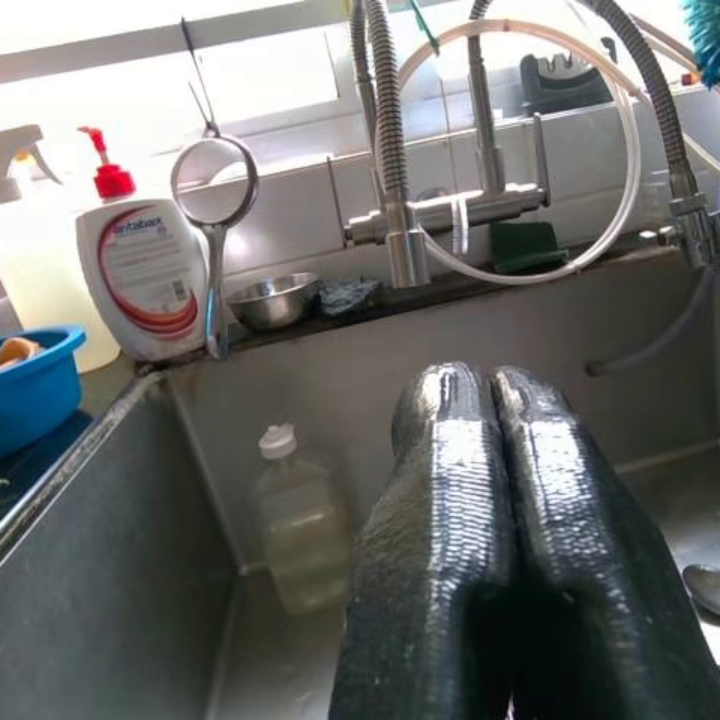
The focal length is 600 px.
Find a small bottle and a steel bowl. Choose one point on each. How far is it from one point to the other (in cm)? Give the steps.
Small bottle: at (308, 543), depth: about 51.0 cm
Steel bowl: at (272, 303), depth: about 51.4 cm
Offset across the image: about 20.9 cm
Depth offset = 51.4 - 51.0 = 0.4 cm
Straight-line distance = sqrt(offset across the image^2 + depth offset^2) = sqrt(20.9^2 + 0.4^2) = 20.9 cm
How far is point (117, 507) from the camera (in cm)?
38.3
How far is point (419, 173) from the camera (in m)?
0.554
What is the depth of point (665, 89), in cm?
41.2
